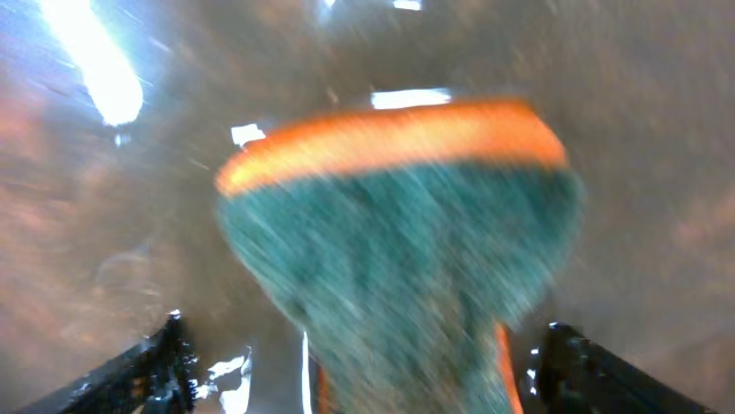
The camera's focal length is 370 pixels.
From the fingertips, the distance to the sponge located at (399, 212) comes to 0.042 meters.
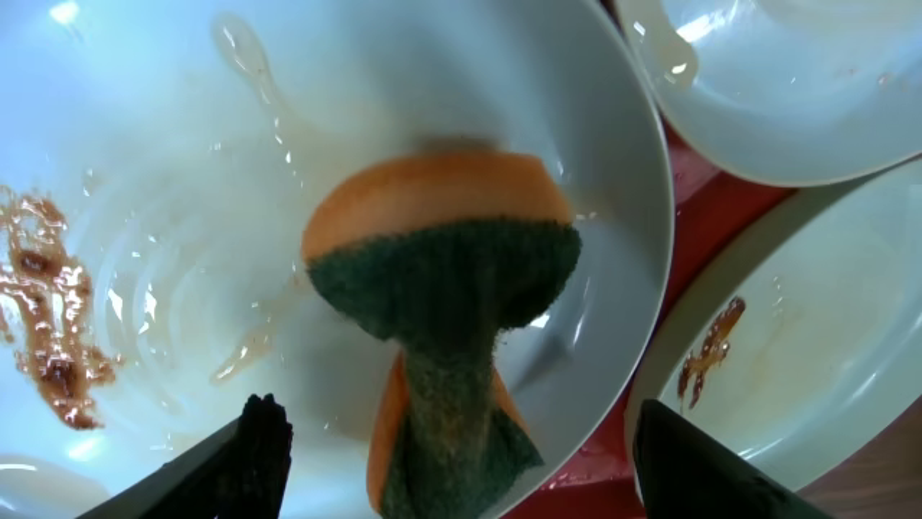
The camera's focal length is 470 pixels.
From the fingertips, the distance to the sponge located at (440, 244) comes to 0.040 meters.
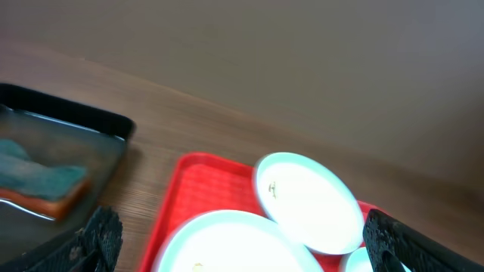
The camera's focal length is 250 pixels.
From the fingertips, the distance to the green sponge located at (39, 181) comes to 0.230 meters.
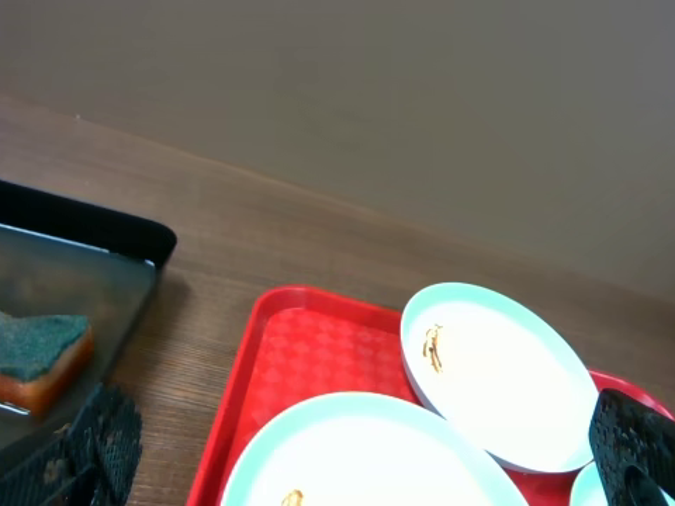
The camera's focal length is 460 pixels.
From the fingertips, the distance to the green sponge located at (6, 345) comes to 0.228 meters.
